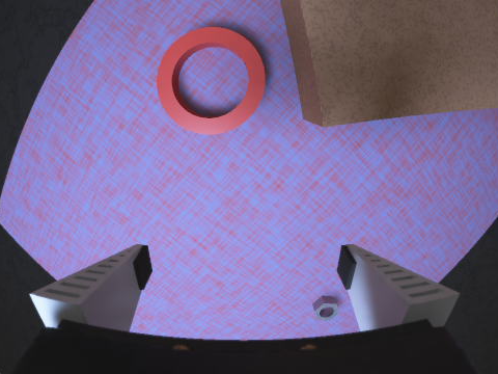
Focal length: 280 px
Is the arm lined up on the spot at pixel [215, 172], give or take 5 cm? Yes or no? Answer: yes
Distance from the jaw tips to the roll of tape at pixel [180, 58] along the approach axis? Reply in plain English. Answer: About 16.9 cm, forward only.
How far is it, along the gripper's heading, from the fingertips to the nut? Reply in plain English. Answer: 17.2 cm.
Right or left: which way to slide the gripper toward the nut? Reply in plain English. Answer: Right!
